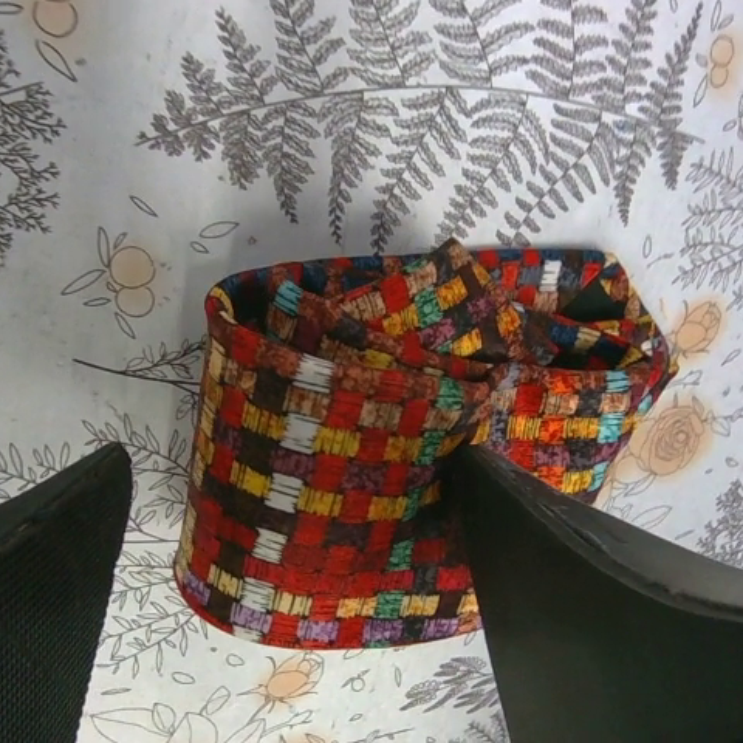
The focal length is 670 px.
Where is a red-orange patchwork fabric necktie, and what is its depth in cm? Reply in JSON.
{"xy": [389, 359], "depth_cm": 13.5}
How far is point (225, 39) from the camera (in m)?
0.145
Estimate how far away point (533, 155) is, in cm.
17.9
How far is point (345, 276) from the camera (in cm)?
15.6
